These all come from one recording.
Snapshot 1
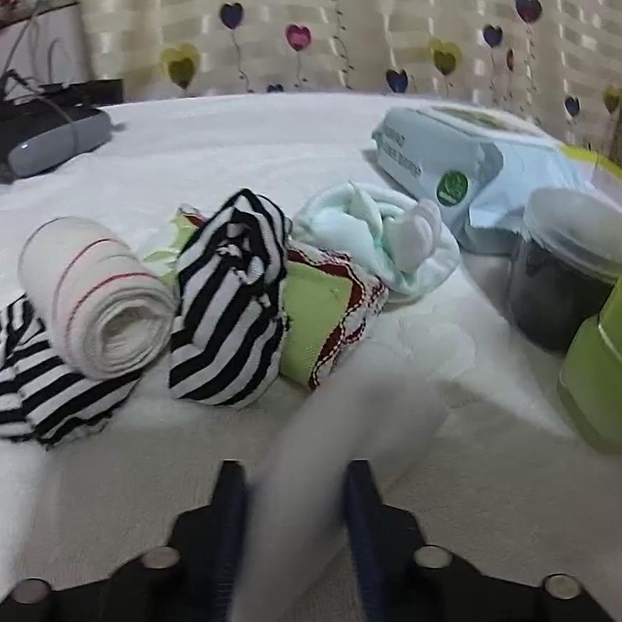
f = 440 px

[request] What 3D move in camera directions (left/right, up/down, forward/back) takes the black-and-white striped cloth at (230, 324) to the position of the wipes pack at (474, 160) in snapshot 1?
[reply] Right: 123 mm, up: 103 mm, forward: 81 mm.
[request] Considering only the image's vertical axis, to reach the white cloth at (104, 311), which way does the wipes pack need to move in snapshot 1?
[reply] Down.
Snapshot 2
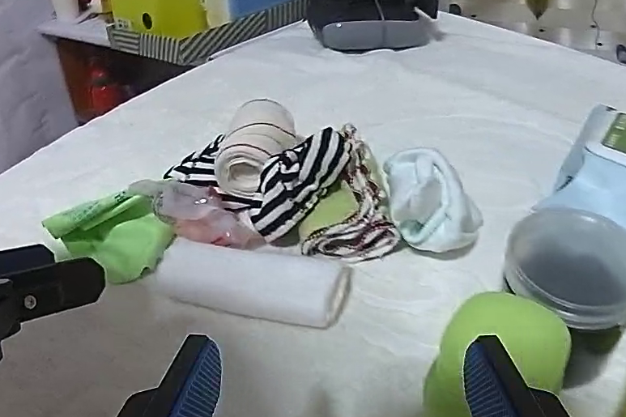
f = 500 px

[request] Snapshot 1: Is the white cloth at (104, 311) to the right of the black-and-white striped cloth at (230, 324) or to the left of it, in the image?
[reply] Left.
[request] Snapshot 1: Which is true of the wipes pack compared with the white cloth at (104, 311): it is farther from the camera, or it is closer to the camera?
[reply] Farther.
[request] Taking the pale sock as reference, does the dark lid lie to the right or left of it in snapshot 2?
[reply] Right.
